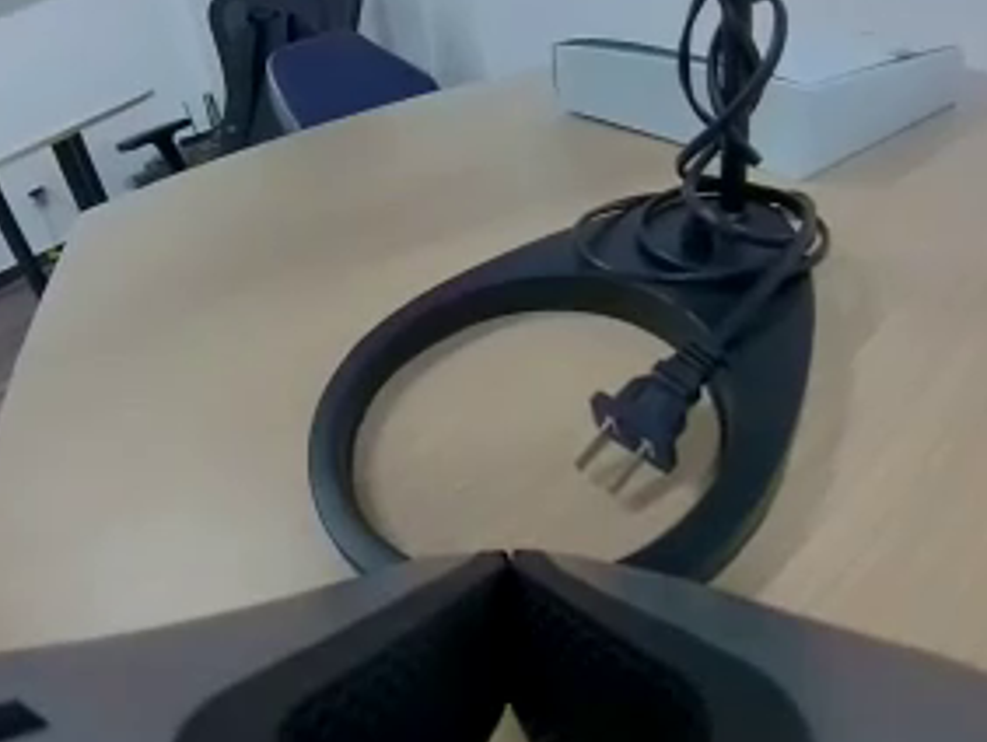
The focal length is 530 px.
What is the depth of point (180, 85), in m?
2.31
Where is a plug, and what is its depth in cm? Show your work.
Location: (638, 421)
Edge pixels: (595, 393), (682, 429)
Size in the image = sqrt((682 - 595)**2 + (429 - 393)**2) = 94 px
Real size ~ 2.7 cm
Depth = focal length * real size / size in the image = 530 * 2.7 / 94 = 15.2 cm
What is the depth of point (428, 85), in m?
1.14
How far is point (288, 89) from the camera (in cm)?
86.6
